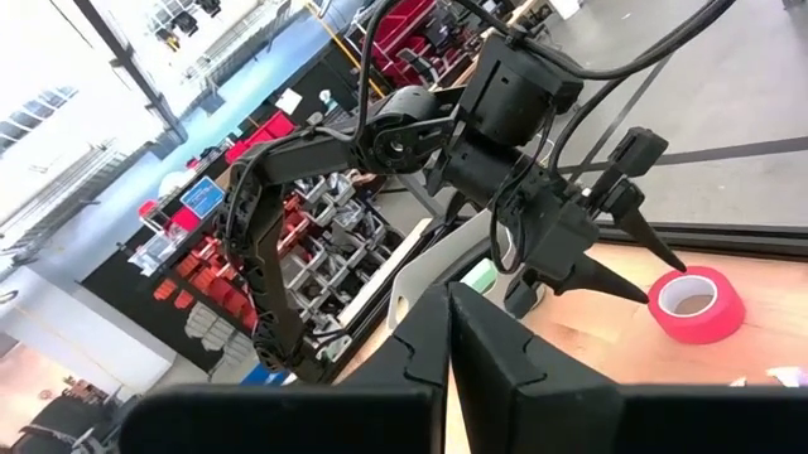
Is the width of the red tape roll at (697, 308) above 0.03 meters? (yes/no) yes
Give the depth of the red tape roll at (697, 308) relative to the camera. 12.7 inches
